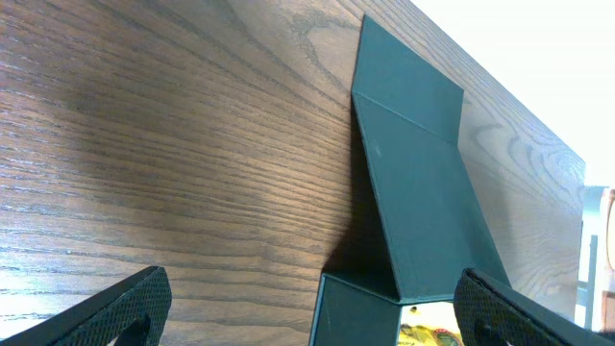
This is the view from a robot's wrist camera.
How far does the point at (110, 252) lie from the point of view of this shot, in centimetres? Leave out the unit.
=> 17.4
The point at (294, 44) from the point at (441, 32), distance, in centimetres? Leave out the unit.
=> 23.1
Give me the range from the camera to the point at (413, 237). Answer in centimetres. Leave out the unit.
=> 24.8
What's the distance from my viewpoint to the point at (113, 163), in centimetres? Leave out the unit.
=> 17.4
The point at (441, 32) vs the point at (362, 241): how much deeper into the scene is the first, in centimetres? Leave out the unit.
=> 7.8
